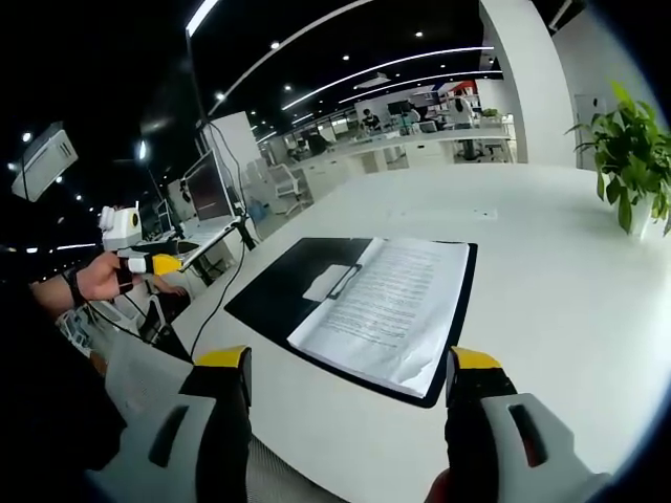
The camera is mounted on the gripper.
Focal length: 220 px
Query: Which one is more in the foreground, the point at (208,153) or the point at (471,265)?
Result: point at (471,265)
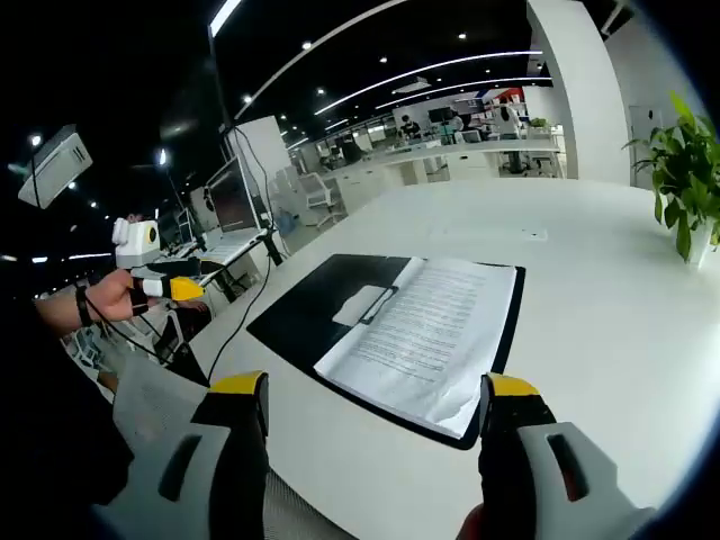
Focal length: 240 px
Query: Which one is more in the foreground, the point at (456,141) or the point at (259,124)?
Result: point at (456,141)
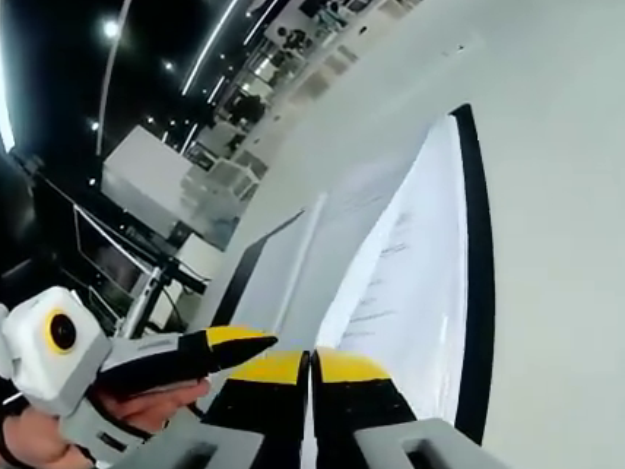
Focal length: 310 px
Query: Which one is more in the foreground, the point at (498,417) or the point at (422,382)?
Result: point at (498,417)
